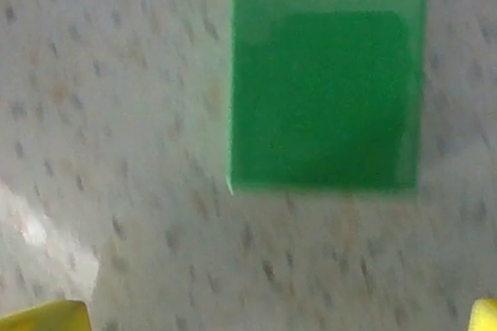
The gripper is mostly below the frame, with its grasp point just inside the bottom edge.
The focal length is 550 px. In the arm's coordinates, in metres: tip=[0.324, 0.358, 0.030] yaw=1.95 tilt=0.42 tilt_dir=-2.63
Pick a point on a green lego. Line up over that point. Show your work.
Green lego: at (327, 78)
Where the gripper would land: (282, 292)
Gap right in the image ≈ 0.008 m
Gap up in the image ≈ 0.043 m
Image right, in the arm's axes = (cos(yaw), sin(yaw)) = (cos(1.95), sin(1.95)) = (-0.370, 0.929)
Image up, in the arm's axes = (-sin(yaw), cos(yaw)) = (-0.929, -0.370)
Move = gap right × image right + gap up × image up = 0.008 × (-0.370, 0.929) + 0.043 × (-0.929, -0.370) = (-0.043, -0.008) m
New position = tip + move = (0.324, 0.358) + (-0.043, -0.008) = (0.281, 0.350) m
Distance to move = √((-0.043)² + (-0.008)²) = 0.044 m
Lined up before moving (within 0.02 m)? 0.044 ≥ 0.02, so no
